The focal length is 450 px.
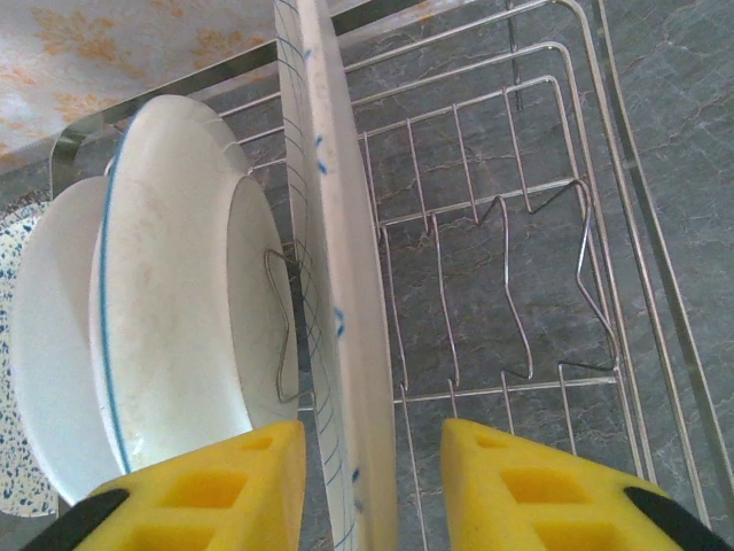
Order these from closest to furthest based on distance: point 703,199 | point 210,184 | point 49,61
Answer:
point 210,184, point 703,199, point 49,61

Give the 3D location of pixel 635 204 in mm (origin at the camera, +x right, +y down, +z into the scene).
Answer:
(152, -38, 256)

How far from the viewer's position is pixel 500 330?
0.907 ft

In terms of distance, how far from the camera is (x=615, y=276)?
256 millimetres

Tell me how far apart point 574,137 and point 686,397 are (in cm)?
16.0

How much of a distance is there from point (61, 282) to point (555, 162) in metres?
0.26

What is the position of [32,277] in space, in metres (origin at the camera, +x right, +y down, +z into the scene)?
(-0.129, 0.002, 0.169)

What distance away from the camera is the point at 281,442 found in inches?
3.10

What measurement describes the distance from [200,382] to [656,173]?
26.1 cm

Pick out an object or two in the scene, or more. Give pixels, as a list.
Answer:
- grid-patterned plate (334, 288)

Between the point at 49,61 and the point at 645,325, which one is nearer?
the point at 645,325

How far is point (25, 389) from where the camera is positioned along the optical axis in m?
0.16

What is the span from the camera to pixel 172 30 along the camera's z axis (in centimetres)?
29.9

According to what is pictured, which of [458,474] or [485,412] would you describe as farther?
[485,412]

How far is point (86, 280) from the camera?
183 millimetres

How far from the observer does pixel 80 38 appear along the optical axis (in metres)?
0.30

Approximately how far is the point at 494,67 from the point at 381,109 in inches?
3.17

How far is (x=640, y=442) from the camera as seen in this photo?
245 mm
